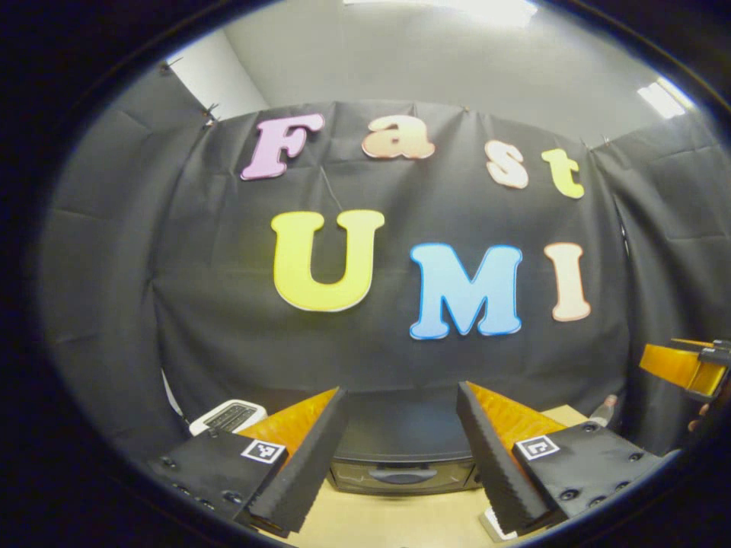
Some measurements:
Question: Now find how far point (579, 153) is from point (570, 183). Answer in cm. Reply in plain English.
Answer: Point (570, 183) and point (579, 153) sit about 32.7 centimetres from each other.

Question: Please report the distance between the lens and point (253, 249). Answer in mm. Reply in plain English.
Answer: Point (253, 249) appears at a camera distance of 743 millimetres.

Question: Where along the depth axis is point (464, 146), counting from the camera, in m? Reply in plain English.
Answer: In camera coordinates, point (464, 146) has a depth of 0.774 metres.

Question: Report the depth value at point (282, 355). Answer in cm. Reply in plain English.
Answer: Point (282, 355) lies at roughly 69.1 centimetres from the camera.

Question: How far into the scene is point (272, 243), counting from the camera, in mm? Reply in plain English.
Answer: Point (272, 243) is at a depth of 749 millimetres.

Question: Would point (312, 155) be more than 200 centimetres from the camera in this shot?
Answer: No

